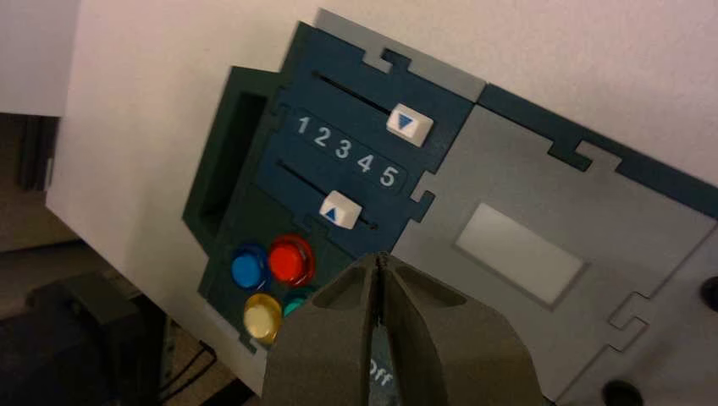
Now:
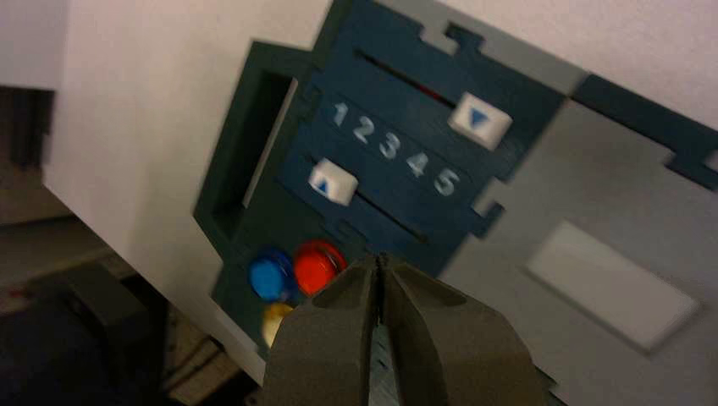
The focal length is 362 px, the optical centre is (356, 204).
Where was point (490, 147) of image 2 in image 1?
[418, 144]
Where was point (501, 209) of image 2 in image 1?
[434, 197]
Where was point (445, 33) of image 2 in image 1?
[381, 56]
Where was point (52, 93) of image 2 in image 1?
[57, 119]
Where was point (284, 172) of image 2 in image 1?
[259, 177]
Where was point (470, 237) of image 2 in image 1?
[411, 222]
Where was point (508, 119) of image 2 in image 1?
[429, 121]
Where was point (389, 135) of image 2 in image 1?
[343, 141]
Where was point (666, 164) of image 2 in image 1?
[550, 153]
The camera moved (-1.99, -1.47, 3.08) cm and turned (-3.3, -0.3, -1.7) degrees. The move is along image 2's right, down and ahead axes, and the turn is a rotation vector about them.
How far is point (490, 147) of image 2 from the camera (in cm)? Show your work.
In image 1: (418, 144)
Lens distortion: small
Without the rotation = (418, 144) rotated by (3.3, 0.3, 1.7) degrees = (423, 124)
Parallax in x = 423 - 490 = -67 px
Pixels from centre = 423 - 356 = 67 px
Depth = (focal length × move right - pixels from centre × move ahead) / parallax = (362 × (-1.99) - 67 × 3.08) / (-67) = (-720.38 - 206.36) / (-67) = -926.74 / (-67) = 13.8 cm
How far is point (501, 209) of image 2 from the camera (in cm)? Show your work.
In image 1: (434, 197)
Lens distortion: small
Without the rotation = (434, 197) rotated by (3.3, 0.3, 1.7) degrees = (437, 178)
Parallax in x = 437 - 501 = -64 px
Pixels from centre = 437 - 356 = 81 px
Depth = (focal length × move right - pixels from centre × move ahead) / parallax = (362 × (-1.99) - 81 × 3.08) / (-64) = (-720.38 - 249.48) / (-64) = -969.86 / (-64) = 15.2 cm
